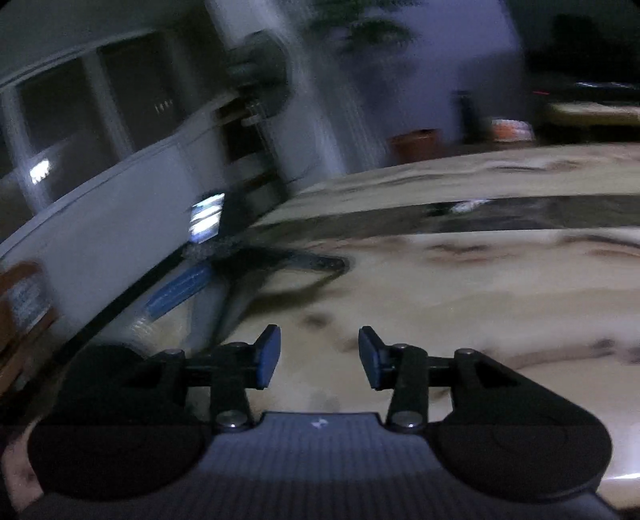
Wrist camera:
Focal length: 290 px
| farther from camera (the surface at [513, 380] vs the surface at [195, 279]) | surface at [195, 279] |
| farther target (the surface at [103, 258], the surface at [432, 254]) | surface at [103, 258] |
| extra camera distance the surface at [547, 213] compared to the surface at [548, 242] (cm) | 4.2 |
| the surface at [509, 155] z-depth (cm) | 51.6 |
